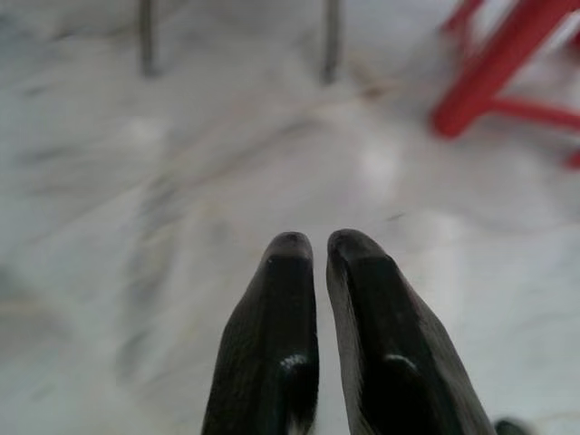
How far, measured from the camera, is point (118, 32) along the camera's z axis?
86.5cm

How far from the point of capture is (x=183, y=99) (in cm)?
81.7

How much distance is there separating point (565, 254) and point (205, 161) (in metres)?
0.785

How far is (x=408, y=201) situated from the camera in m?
0.776

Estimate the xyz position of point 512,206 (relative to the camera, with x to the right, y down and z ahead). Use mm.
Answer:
(475, -29, 784)

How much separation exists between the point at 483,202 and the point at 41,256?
3.079 ft

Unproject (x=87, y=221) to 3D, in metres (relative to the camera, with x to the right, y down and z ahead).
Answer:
(-0.426, 0.004, 0.762)

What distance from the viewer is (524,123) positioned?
32.81 inches

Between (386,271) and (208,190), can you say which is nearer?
(386,271)

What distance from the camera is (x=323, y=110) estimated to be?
32.28 inches

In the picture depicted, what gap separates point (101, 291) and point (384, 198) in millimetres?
609

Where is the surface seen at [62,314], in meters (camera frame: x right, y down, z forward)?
(-0.460, 0.189, 0.732)

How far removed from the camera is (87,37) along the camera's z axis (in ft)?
2.814

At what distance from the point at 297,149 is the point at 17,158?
603mm

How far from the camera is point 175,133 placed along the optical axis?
796mm

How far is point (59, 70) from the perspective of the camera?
831 mm

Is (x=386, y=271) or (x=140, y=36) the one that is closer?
(x=386, y=271)

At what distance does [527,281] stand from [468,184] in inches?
9.14

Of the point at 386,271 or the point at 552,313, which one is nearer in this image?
the point at 386,271

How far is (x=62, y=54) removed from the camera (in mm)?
843

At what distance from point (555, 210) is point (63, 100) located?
1106mm
